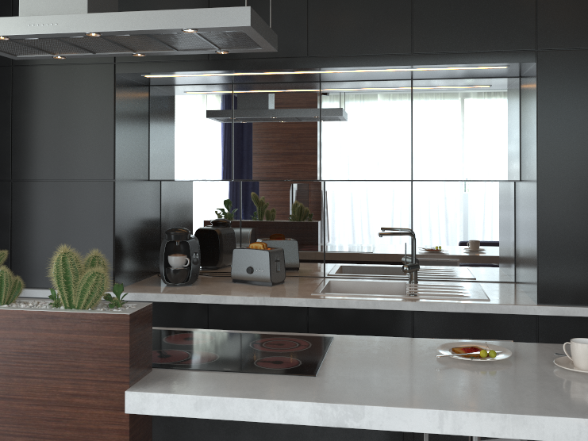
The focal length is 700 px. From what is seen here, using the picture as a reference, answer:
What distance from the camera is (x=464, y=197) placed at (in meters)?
3.93

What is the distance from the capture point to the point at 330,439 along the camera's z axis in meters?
2.07

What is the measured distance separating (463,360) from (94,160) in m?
2.15

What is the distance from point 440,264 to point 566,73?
129 centimetres

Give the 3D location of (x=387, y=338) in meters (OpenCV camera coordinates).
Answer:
(0.34, 0.42, 2.58)

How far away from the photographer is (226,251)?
13.7 feet

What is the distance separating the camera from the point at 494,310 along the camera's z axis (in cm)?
325

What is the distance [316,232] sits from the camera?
4.08 meters

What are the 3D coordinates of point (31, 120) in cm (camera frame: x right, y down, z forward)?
(-137, -52, 360)

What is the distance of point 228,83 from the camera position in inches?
154

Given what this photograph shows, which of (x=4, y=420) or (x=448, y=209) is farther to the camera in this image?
(x=448, y=209)

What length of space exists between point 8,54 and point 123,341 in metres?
1.28

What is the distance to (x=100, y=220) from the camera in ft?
11.7

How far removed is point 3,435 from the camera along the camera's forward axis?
2.04 metres

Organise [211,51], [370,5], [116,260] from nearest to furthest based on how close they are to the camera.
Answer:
[211,51]
[370,5]
[116,260]

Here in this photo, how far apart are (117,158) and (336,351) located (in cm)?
176

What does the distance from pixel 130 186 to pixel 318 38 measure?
1.29 meters

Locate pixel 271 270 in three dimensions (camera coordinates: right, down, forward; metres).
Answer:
(-0.12, 0.26, 3.74)

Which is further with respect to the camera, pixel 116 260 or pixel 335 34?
pixel 116 260

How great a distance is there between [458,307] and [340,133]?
45.0 inches

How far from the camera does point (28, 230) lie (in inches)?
143

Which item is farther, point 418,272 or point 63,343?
point 418,272

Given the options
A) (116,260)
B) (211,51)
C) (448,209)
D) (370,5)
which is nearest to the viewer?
(211,51)
